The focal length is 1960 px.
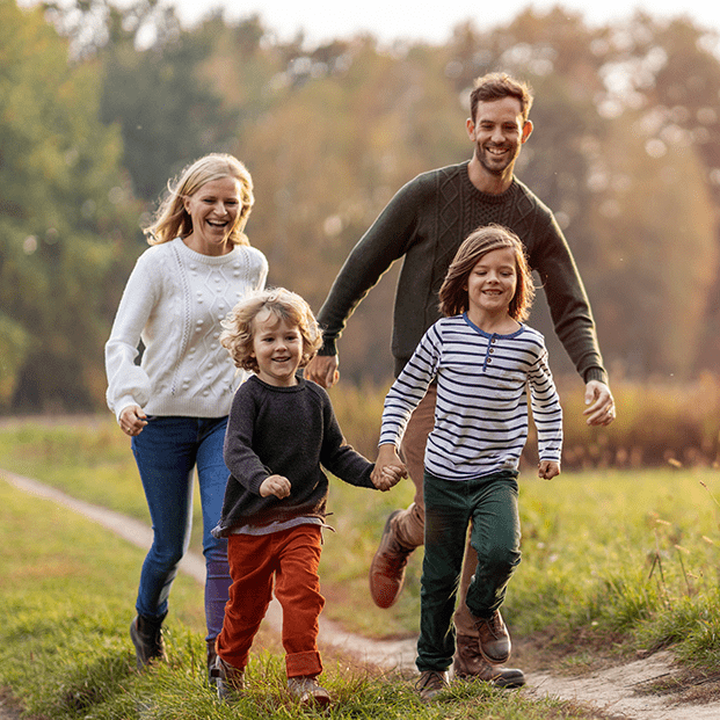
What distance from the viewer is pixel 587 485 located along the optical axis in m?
18.3

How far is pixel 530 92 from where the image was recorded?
25.3 ft

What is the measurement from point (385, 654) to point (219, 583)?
316 cm

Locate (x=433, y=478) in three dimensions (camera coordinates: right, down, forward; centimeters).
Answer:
(26, 41, 684)

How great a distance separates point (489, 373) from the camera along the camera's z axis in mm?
6586

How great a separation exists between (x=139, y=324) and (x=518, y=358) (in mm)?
1677

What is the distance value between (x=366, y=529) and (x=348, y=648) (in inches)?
212

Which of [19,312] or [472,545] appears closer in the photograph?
[472,545]

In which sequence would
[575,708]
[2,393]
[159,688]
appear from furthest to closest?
1. [2,393]
2. [159,688]
3. [575,708]

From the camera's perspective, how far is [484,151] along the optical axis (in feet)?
24.6

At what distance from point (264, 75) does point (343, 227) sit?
1030 centimetres

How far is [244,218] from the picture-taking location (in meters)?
7.96

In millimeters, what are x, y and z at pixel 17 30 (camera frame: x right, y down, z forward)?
(-9095, -8756, 52062)

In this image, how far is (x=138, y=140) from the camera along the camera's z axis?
61.7 meters

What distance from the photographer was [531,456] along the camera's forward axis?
77.7ft

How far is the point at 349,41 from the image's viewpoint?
73.6 meters

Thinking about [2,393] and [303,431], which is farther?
[2,393]

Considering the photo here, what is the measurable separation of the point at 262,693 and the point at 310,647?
1.04 ft

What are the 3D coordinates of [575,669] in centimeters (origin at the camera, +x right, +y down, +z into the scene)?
(94, 135, 855)

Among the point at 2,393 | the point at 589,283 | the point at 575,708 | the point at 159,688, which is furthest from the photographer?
the point at 589,283

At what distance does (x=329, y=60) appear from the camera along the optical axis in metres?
75.0

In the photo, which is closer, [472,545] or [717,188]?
[472,545]

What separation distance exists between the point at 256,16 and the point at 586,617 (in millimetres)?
66109
